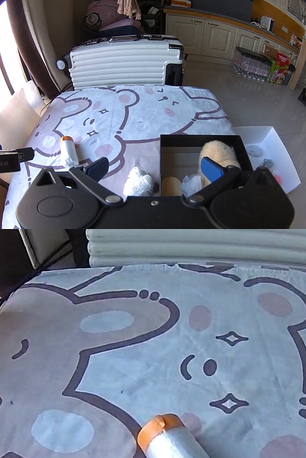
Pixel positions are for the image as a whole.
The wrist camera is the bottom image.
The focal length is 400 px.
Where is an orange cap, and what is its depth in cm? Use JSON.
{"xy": [159, 428], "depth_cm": 32.6}
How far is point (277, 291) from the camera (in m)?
0.517
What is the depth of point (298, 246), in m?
0.531
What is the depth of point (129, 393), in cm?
40.5
